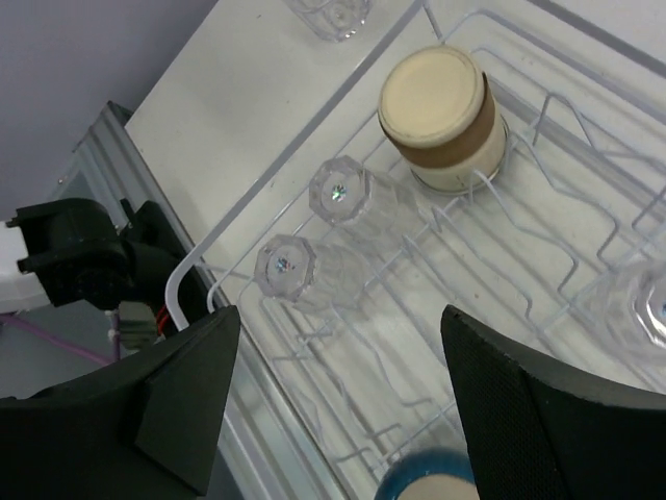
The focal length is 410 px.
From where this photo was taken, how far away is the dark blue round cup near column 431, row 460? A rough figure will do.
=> 23 centimetres
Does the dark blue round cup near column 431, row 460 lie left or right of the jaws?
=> right
